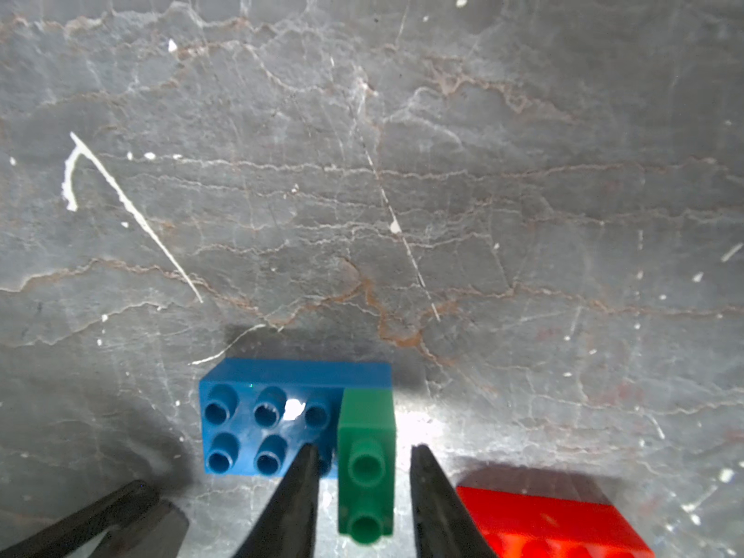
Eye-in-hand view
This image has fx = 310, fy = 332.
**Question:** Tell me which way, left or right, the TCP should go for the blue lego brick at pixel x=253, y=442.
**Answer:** left

